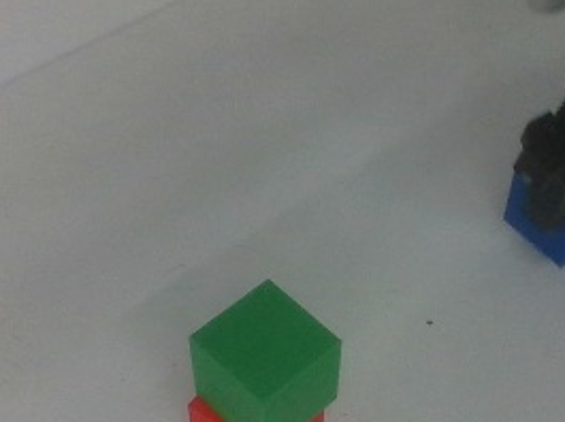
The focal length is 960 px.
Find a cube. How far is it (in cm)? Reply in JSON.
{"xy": [267, 352], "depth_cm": 43.3}
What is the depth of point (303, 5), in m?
0.73
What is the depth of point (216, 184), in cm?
62.5
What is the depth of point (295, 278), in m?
0.58
